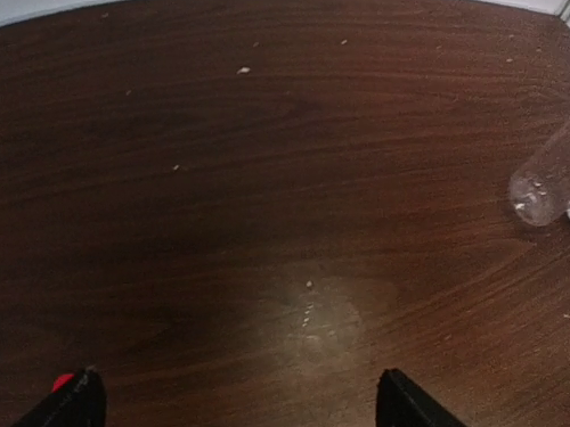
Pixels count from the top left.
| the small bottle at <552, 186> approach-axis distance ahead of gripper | 194 mm. |
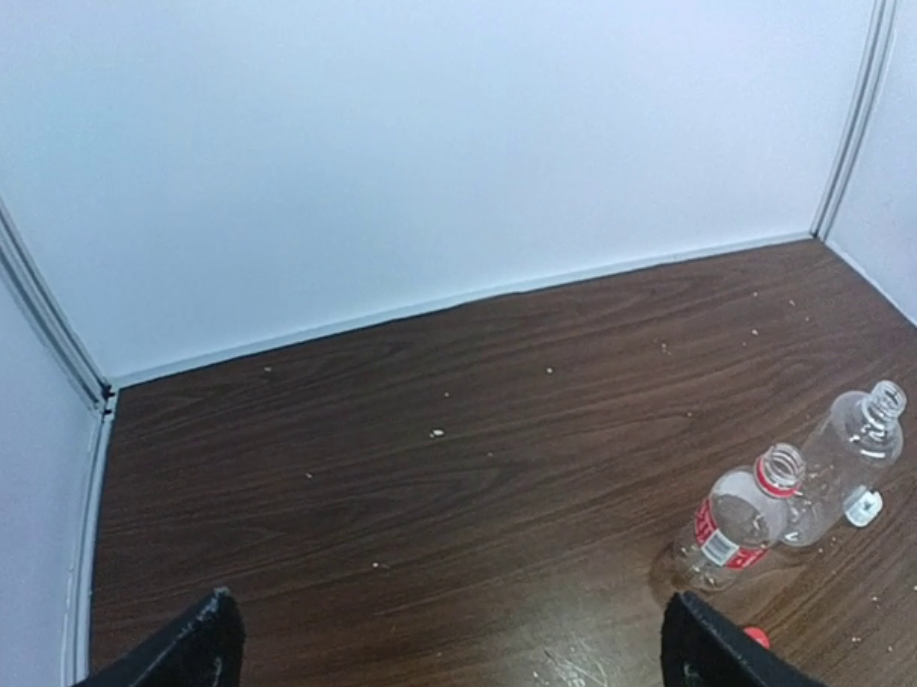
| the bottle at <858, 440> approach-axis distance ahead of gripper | 167 mm. |
